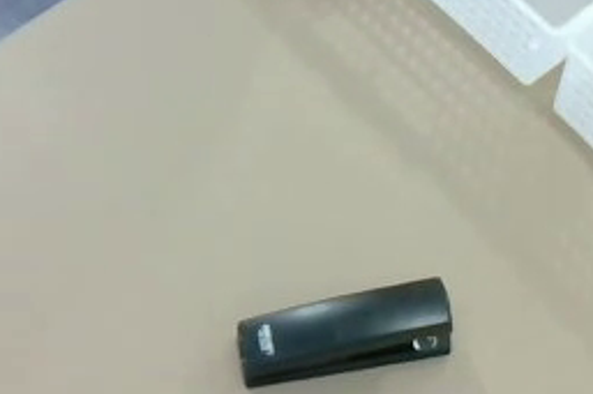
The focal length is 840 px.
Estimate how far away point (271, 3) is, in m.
0.571
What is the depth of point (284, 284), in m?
0.492
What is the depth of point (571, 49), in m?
0.465
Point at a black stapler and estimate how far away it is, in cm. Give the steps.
Pixel: (344, 332)
Edges: (237, 351), (451, 314)
Apparent span = √((451 − 237)² + (351 − 314)²) = 217 px
True span ≈ 11.4 cm
Distance from the camera = focal length × true span ÷ apparent span = 840 × 11.4 ÷ 217 = 44.1 cm
